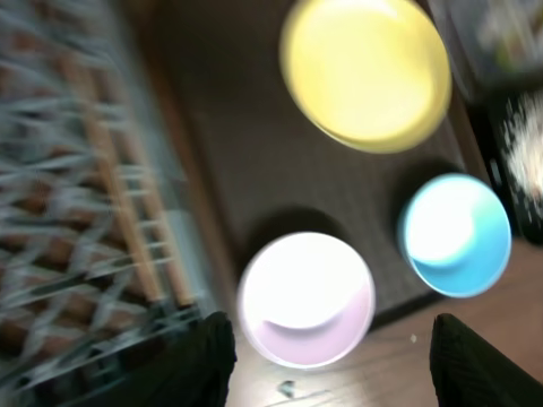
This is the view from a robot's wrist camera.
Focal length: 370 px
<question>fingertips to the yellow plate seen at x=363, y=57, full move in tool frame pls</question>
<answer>1.6 inches to the right, 1.6 inches up and 14.4 inches forward.</answer>
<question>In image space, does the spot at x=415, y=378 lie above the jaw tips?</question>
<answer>No.</answer>
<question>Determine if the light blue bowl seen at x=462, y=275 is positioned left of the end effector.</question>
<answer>No.</answer>
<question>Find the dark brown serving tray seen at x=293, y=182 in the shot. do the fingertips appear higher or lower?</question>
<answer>Lower.</answer>
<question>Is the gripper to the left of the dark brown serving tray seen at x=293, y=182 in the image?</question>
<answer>No.</answer>
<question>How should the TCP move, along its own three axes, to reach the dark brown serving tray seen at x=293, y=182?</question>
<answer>1.4 inches to the left, 3.0 inches down and 11.0 inches forward.</answer>
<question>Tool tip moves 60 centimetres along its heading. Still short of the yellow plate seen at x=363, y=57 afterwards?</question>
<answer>No.</answer>
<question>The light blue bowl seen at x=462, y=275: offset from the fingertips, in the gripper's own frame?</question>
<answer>5.7 inches to the right, 6.7 inches down and 9.9 inches forward.</answer>
